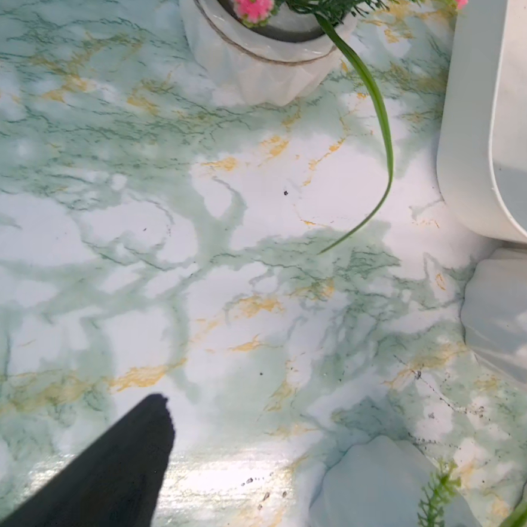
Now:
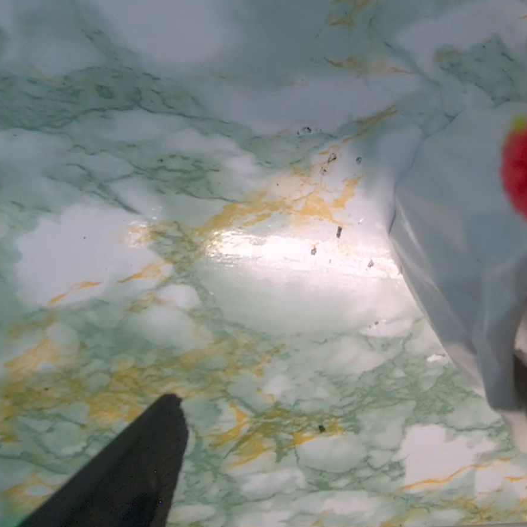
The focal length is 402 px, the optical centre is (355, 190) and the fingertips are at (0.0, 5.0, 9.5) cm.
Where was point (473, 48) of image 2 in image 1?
[354, 407]
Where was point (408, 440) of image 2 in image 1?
out of view
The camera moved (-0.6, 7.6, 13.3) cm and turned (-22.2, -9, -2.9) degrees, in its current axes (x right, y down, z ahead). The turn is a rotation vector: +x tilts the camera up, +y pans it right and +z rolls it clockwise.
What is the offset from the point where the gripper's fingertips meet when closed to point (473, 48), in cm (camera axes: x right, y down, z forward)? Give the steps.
Same point in image 1: (354, 407)
Lens distortion: small, but non-square pixels can throw off triangulation
Estimated depth ~ 15.3 cm
Right of the camera ~ 4.5 cm
Down from the camera ~ -5.0 cm
Offset = (right, down, depth) - fingertips = (4.5, -5.0, 15.3) - (0.0, 5.0, 9.5) = (4.5, -10.0, 5.8) cm
Would the fingertips close on that exact spot? no
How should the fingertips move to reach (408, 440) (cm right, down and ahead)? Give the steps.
Same point in image 1: out of view, so can't triangulate
Estimated depth ~ 20.1 cm
Right of the camera ~ 2.6 cm
Down from the camera ~ 11.7 cm
Offset = (right, down, depth) - fingertips = (2.6, 11.7, 20.1) - (0.0, 5.0, 9.5) = (2.6, 6.7, 10.6) cm
Would the fingertips close on that exact spot? no
